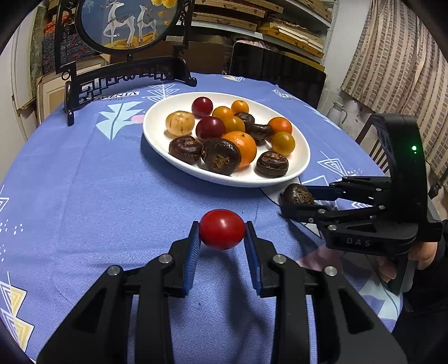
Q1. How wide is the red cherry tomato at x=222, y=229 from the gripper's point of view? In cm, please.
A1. ~3.0 cm

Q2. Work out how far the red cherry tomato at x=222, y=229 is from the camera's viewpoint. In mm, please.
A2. ~105 mm

